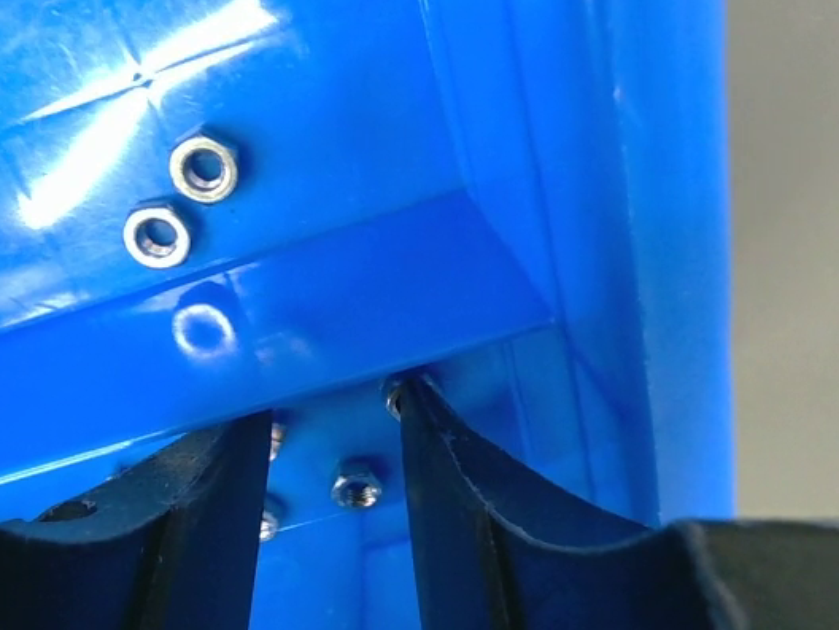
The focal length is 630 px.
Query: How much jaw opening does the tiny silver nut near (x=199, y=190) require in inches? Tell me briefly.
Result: Side to side, the width of the tiny silver nut near (x=199, y=190) is about 0.5 inches.
